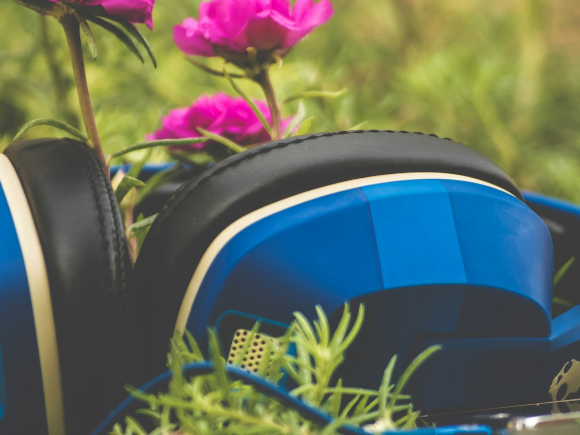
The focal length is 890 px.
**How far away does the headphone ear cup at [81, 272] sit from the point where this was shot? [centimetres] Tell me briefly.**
The camera is separated from the headphone ear cup at [81, 272] by 22 centimetres.

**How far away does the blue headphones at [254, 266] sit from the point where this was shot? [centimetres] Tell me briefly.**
The camera is separated from the blue headphones at [254, 266] by 23 centimetres.

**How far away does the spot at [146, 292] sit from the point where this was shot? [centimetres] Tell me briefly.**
The camera is separated from the spot at [146, 292] by 24 centimetres.

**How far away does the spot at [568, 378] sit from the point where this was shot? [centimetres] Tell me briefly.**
The camera is separated from the spot at [568, 378] by 26 centimetres.

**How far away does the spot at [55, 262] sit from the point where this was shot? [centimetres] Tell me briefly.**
The camera is separated from the spot at [55, 262] by 22 centimetres.

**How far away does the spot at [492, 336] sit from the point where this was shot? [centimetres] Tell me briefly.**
The camera is separated from the spot at [492, 336] by 24 centimetres.

